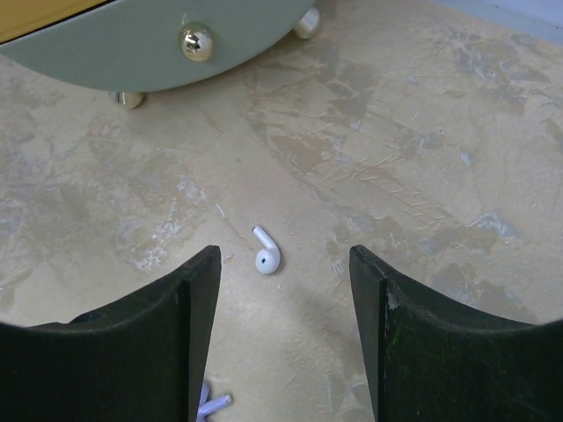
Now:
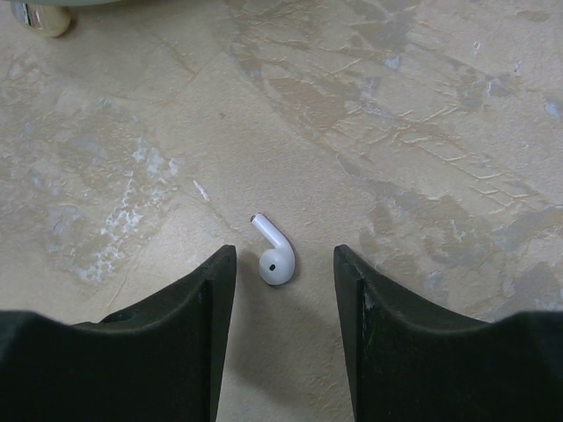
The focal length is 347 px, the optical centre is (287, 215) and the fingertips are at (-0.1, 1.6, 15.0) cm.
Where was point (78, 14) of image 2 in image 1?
[147, 93]
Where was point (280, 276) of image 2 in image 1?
[268, 268]
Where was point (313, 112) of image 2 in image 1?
[299, 158]
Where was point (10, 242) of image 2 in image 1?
[94, 242]
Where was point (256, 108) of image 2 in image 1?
[261, 155]
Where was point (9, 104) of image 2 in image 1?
[99, 151]
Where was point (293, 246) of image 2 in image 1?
[280, 249]
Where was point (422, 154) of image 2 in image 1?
[372, 187]
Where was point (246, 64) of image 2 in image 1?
[256, 126]
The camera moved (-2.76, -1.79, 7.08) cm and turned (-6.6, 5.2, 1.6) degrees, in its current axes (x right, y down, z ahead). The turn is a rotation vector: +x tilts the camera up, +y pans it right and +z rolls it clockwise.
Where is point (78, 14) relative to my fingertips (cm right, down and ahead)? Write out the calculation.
In image 1: (147, 93)
Lens distortion: small
Corrected for the turn = (147, 93) rotated by (6.6, -5.2, -1.6) degrees = (96, 44)
Disparity in y = 44 − 14 = 30 px
Pixels from centre = 44 − 215 = -171 px
Depth = (focal length × move down − pixels from centre × move ahead) / disparity = (347 × (-1.79) − (-171) × 7.08) / 30 = (-621.13 − (-1210.68)) / 30 = 589.55 / 30 = 19.7 cm
Right of the camera ≈ -12.1 cm
Down from the camera ≈ -11.7 cm
Offset = (right, down, depth) − fingertips = (-12.1, -11.7, 19.7) − (-0.1, 1.6, 15.0) = (-12.0, -13.3, 4.7) cm
Between the fingers? no
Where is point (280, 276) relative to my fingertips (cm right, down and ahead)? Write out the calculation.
In image 1: (268, 268)
Lens distortion: small
Corrected for the turn = (268, 268) rotated by (6.6, -5.2, -1.6) degrees = (237, 229)
Disparity in y = 229 − 276 = -47 px
Pixels from centre = 229 − 215 = 14 px
Depth = (focal length × move down − pixels from centre × move ahead) / disparity = (347 × (-1.79) − 14 × 7.08) / (-47) = (-621.13 − 99.12) / (-47) = -720.25 / (-47) = 15.3 cm
Right of the camera = (x − centre x) × depth / focal length = (280 − 287) × 15.3 / 347 = -0.3 cm
Down from the camera = (y − centre y) × depth / focal length = (276 − 215) × 15.3 / 347 = 2.7 cm
Offset = (right, down, depth) − fingertips = (-0.3, 2.7, 15.3) − (-0.1, 1.6, 15.0) = (-0.2, 1.1, 0.3) cm
Between the fingers? yes
